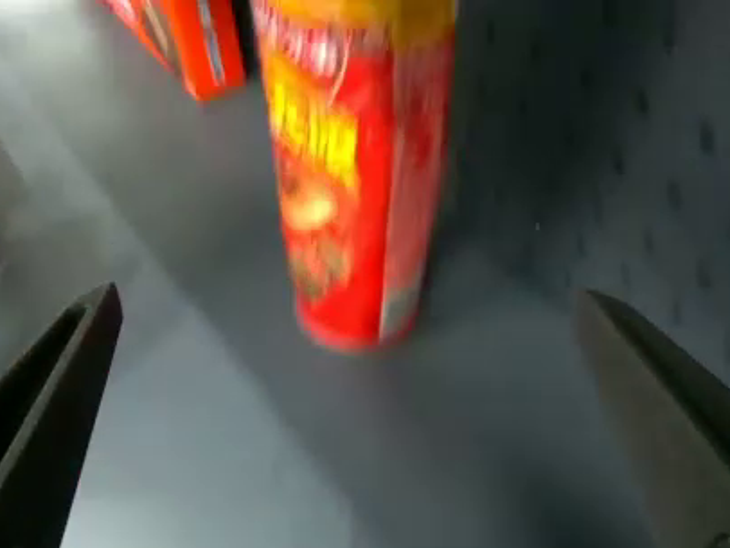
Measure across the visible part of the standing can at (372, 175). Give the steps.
Actual size ≈ 6.9 cm
Edge pixels: (277, 175), (445, 175)
Size in the image = 445 - 277 = 168 px
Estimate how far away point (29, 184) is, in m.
0.417
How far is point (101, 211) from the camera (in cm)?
39.4
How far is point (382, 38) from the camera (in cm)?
18.5
